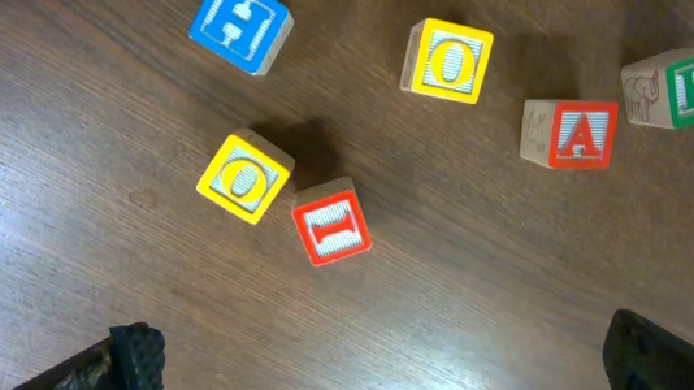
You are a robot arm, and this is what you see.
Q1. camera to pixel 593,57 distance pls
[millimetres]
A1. 205 mm

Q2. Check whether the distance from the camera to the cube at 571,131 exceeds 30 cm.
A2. No

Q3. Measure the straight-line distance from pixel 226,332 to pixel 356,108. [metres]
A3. 0.141 m

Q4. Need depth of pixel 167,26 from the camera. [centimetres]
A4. 19.6 cm

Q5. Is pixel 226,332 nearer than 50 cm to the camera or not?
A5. Yes

